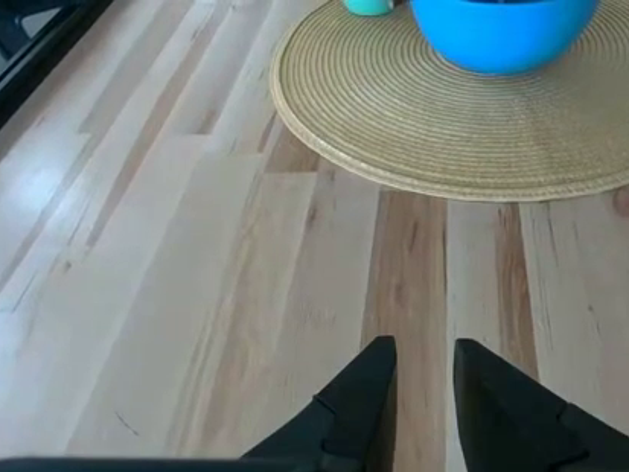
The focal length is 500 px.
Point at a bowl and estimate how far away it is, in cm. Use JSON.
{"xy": [498, 38], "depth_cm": 34.4}
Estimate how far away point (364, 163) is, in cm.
33.7
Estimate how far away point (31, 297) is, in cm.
29.2
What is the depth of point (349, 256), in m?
0.29
